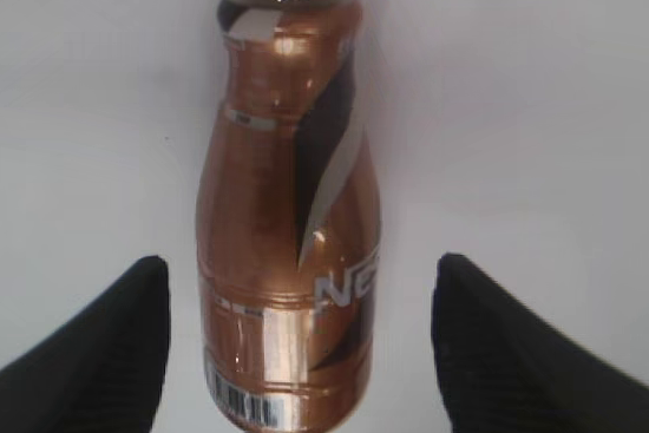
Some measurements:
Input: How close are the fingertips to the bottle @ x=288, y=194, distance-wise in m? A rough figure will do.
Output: 0.03
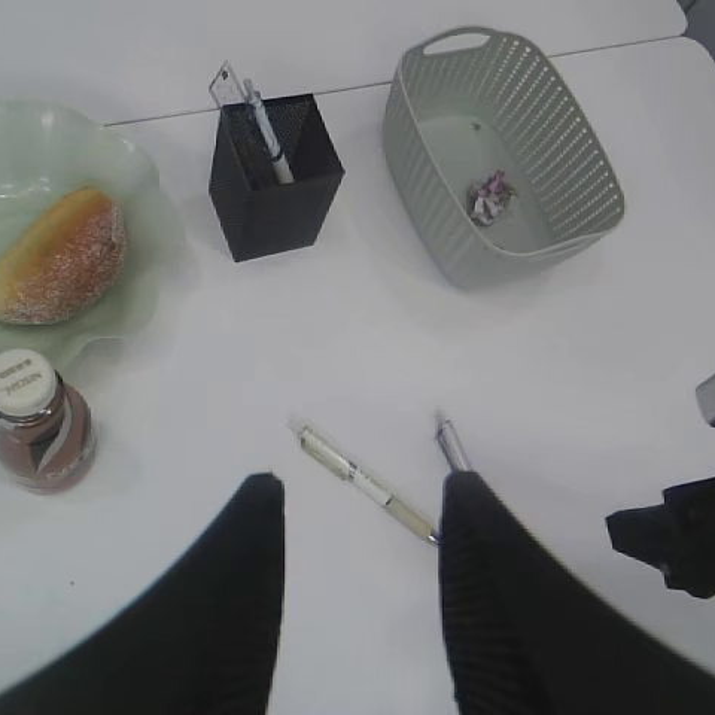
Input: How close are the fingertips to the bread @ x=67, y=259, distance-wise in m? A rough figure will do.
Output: 0.43
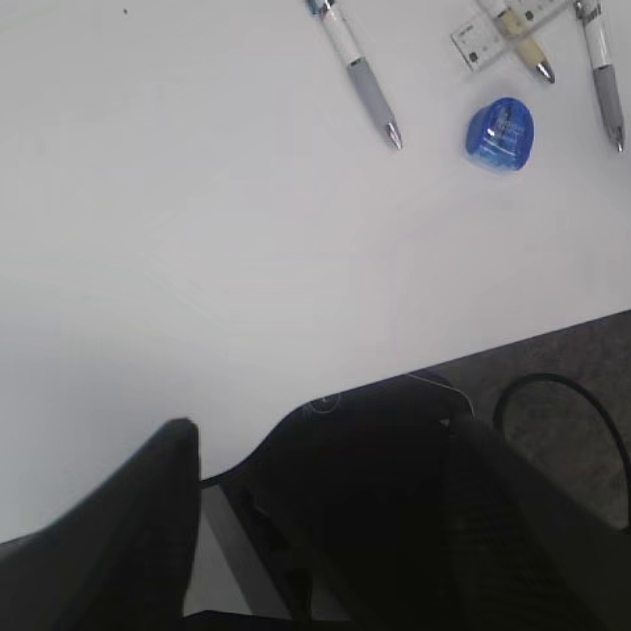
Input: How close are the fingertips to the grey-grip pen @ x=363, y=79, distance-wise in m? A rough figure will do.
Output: 0.30
